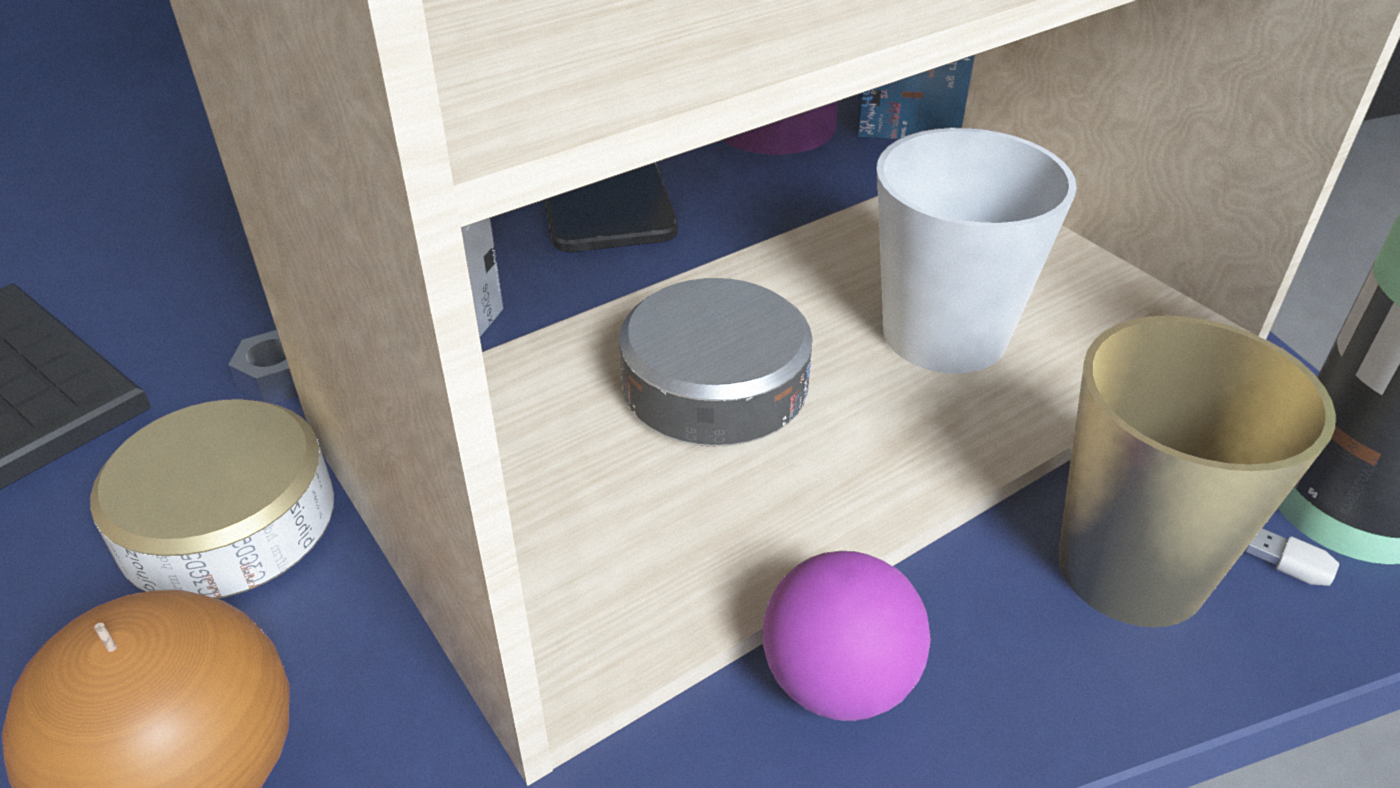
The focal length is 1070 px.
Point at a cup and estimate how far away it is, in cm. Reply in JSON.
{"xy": [1163, 499], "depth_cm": 35.3}
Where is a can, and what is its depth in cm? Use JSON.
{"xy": [214, 498], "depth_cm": 40.7}
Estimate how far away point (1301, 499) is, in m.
0.44
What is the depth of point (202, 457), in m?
0.42
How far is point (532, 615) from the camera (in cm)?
39.7
